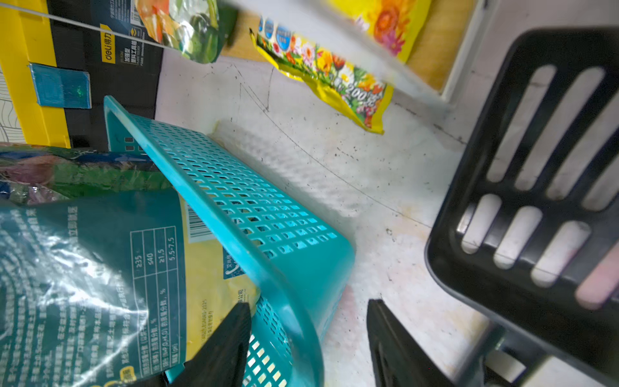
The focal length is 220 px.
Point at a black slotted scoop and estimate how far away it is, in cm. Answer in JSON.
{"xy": [535, 200], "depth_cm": 10.6}
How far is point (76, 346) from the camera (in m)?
0.15
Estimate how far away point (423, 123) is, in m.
0.14
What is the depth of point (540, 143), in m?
0.10
